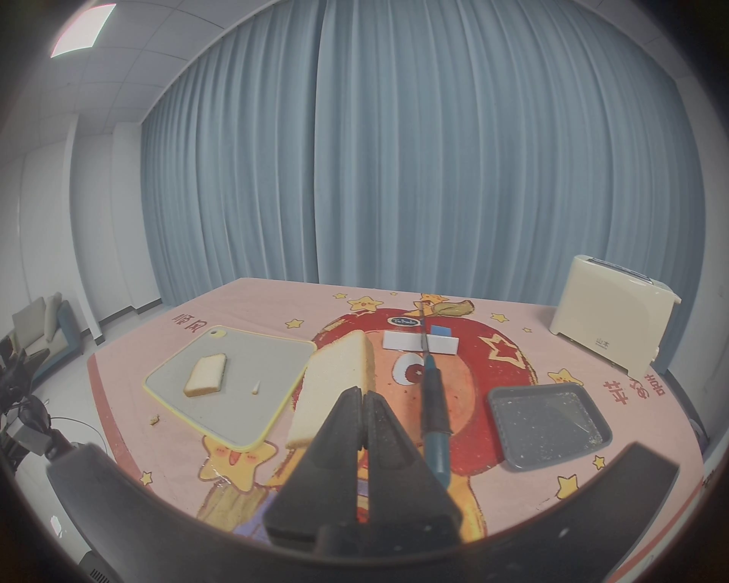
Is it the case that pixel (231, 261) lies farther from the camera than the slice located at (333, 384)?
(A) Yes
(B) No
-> A
